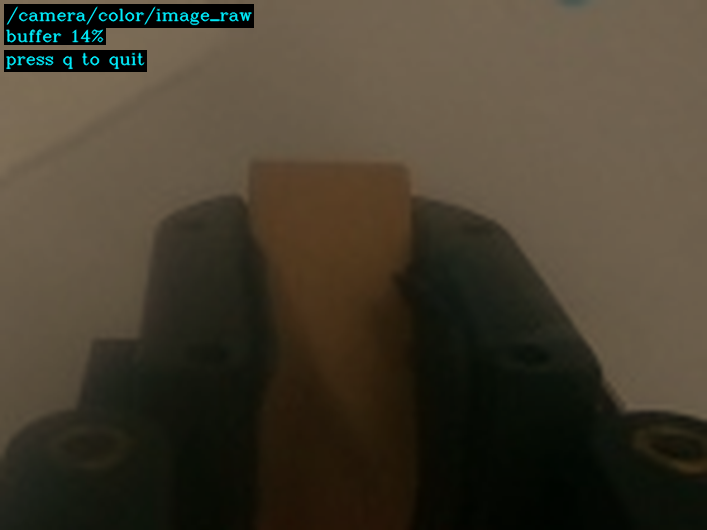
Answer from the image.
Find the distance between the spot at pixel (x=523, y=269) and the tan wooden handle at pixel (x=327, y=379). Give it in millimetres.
21 mm
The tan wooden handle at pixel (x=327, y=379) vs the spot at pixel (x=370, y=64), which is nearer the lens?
the tan wooden handle at pixel (x=327, y=379)
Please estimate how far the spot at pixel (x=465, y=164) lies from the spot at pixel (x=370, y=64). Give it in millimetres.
23 mm
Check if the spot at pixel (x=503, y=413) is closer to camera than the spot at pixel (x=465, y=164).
yep
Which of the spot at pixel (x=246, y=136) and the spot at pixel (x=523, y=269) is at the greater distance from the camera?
the spot at pixel (x=246, y=136)
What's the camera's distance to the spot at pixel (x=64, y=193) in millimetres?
152 mm
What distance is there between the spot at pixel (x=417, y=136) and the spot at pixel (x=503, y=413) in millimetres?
96 mm
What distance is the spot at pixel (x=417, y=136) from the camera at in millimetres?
170 mm
